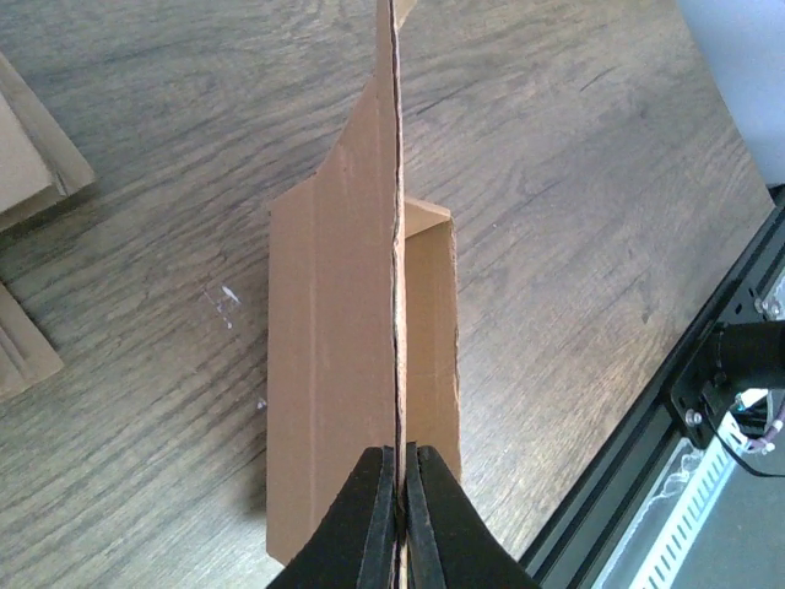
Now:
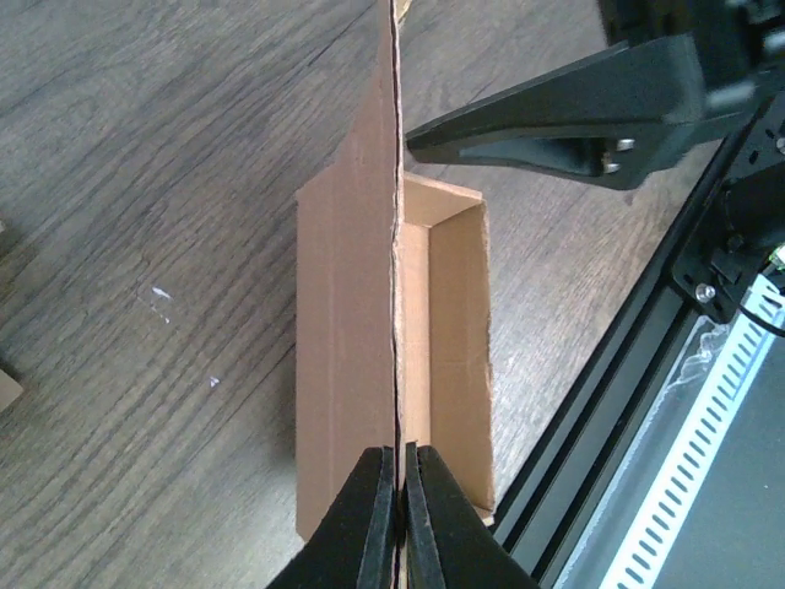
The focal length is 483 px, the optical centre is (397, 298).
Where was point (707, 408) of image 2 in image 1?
[677, 525]
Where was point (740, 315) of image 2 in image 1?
[712, 445]
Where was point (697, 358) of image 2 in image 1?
[677, 477]
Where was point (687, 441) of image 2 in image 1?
[659, 554]
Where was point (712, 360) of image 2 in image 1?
[687, 480]
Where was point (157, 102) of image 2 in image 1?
[273, 100]
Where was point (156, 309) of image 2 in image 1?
[221, 310]
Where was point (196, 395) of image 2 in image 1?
[240, 414]
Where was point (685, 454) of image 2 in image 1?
[655, 567]
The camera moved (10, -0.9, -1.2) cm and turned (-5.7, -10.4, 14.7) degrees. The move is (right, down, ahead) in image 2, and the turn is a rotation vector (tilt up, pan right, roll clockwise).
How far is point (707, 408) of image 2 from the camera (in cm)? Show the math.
In image 1: (677, 525)
Lens distortion: small
Without the rotation = (677, 525) rotated by (5.7, 10.4, -14.7) degrees = (846, 400)
Shift in x = 846 − 707 = 139 px
Pixels from centre = 846 − 397 = 449 px
Depth = (focal length × move right − pixels from centre × move ahead) / shift = (483 × 10 − 449 × (-1.2)) / 139 = (4830 − (-538.8)) / 139 = 5368.8 / 139 = 38.6 cm
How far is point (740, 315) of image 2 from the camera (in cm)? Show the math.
In image 1: (712, 445)
Lens distortion: small
Without the rotation = (712, 445) rotated by (5.7, 10.4, -14.7) degrees = (874, 306)
Shift in x = 874 − 740 = 134 px
Pixels from centre = 874 − 397 = 477 px
Depth = (focal length × move right − pixels from centre × move ahead) / shift = (483 × 10 − 477 × (-1.2)) / 134 = (4830 − (-572.4)) / 134 = 5402.4 / 134 = 40.3 cm
